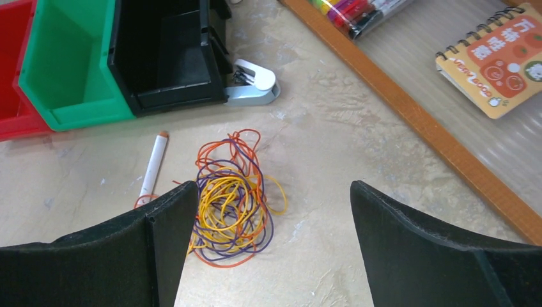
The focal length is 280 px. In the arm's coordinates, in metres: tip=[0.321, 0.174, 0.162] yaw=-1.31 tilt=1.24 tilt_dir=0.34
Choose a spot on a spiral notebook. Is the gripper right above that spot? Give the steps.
Spiral notebook: at (491, 65)
Spot straight below the gripper: (308, 219)
Offset right in the image ~ 0.187 m
Offset up in the image ~ 0.134 m
Image right, in the arm's axes = (cos(yaw), sin(yaw)) = (cos(-1.31), sin(-1.31)) = (0.258, -0.966)
Image up, in the arm's axes = (-sin(yaw), cos(yaw)) = (0.966, 0.258)
Move = offset right * image right + offset up * image up = 0.187 * (0.258, -0.966) + 0.134 * (0.966, 0.258) = (0.178, -0.146) m
Goal = tip + move = (0.321, 0.174) + (0.178, -0.146) = (0.499, 0.028) m
Length of the move = sqrt(0.178**2 + (-0.146)**2) = 0.230 m
Lined up (within 0.02 m)? 0.230 >= 0.02, so no
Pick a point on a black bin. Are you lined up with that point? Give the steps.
Black bin: at (168, 61)
Spot straight below the gripper: (308, 219)
Offset right in the image ~ -0.184 m
Offset up in the image ~ 0.220 m
Image right, in the arm's axes = (cos(yaw), sin(yaw)) = (cos(-1.31), sin(-1.31)) = (0.258, -0.966)
Image up, in the arm's axes = (-sin(yaw), cos(yaw)) = (0.966, 0.258)
Move = offset right * image right + offset up * image up = -0.184 * (0.258, -0.966) + 0.220 * (0.966, 0.258) = (0.165, 0.235) m
Goal = tip + move = (0.321, 0.174) + (0.165, 0.235) = (0.486, 0.409) m
Length of the move = sqrt(0.165**2 + 0.235**2) = 0.287 m
Lined up (within 0.02 m)? 0.287 >= 0.02, so no
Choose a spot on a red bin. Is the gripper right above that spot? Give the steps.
Red bin: at (21, 121)
Spot straight below the gripper: (308, 219)
Offset right in the image ~ -0.365 m
Offset up in the image ~ 0.129 m
Image right, in the arm's axes = (cos(yaw), sin(yaw)) = (cos(-1.31), sin(-1.31)) = (0.258, -0.966)
Image up, in the arm's axes = (-sin(yaw), cos(yaw)) = (0.966, 0.258)
Move = offset right * image right + offset up * image up = -0.365 * (0.258, -0.966) + 0.129 * (0.966, 0.258) = (0.030, 0.386) m
Goal = tip + move = (0.321, 0.174) + (0.030, 0.386) = (0.351, 0.560) m
Length of the move = sqrt(0.030**2 + 0.386**2) = 0.387 m
Lined up (within 0.02 m)? 0.387 >= 0.02, so no
